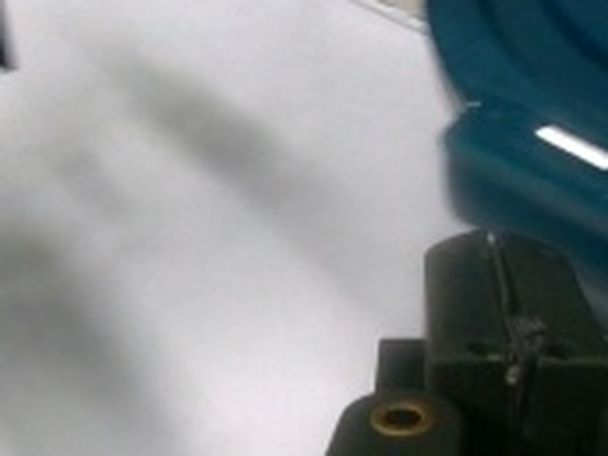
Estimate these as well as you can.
Q: What's farther from the viewpoint: the point at column 100, row 185 or the point at column 121, row 58?
A: the point at column 121, row 58
Q: Is the point at column 365, row 65 nearer to the point the photo was taken from than the point at column 553, row 408? Answer yes or no.
A: no
Q: Please compare the point at column 266, row 249 and the point at column 549, row 114 and say which is nearer to the camera.
A: the point at column 549, row 114
Q: How far is the point at column 365, row 65 to the point at column 553, row 408?
A: 20.7cm
Q: depth from camera for the point at column 387, row 114
A: 24.7cm
